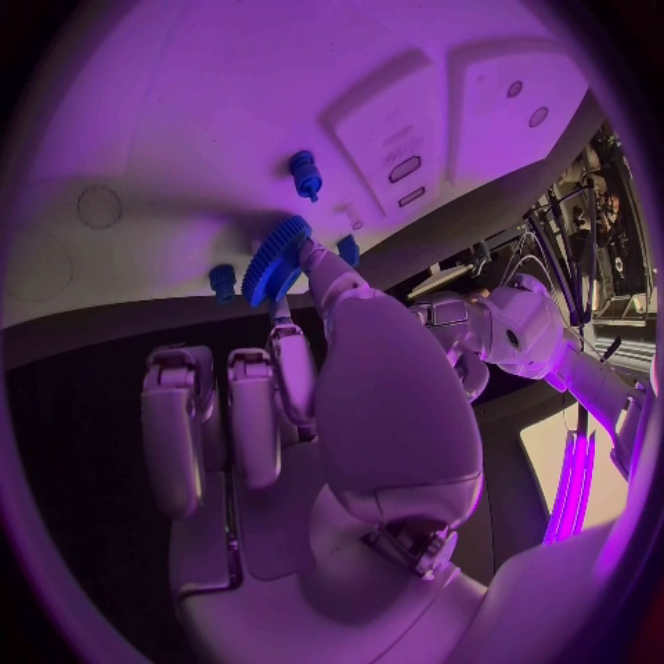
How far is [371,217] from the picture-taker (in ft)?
0.51

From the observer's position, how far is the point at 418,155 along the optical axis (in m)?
0.09

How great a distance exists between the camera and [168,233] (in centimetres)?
7.6

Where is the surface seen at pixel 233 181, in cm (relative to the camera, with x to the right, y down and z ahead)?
(-4.5, -5.8, 7.3)

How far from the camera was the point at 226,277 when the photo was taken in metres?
0.13

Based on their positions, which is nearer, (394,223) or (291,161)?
(291,161)

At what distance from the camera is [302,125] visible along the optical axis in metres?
0.06

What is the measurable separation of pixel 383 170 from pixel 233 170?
84 millimetres

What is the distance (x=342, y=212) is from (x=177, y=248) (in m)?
0.12

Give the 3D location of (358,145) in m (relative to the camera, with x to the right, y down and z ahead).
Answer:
(0.016, -0.073, 0.074)

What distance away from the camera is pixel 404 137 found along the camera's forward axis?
74 millimetres

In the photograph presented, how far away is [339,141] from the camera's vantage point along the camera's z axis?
70 millimetres

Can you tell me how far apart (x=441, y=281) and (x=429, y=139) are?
1.54 metres

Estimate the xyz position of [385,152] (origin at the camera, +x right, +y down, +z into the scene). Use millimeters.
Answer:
(32, -78, 81)

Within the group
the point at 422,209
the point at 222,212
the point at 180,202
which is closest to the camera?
the point at 180,202

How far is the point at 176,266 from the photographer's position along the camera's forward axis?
0.338ft

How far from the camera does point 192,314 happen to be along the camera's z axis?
0.658 ft

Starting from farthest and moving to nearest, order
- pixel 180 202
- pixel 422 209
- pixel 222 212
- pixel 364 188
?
pixel 422 209, pixel 364 188, pixel 222 212, pixel 180 202

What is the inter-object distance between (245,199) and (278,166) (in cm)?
2.4

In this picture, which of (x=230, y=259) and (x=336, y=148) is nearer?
(x=336, y=148)

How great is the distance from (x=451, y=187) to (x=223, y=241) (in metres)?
0.20

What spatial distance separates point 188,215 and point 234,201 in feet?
0.08

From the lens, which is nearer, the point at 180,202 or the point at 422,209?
the point at 180,202
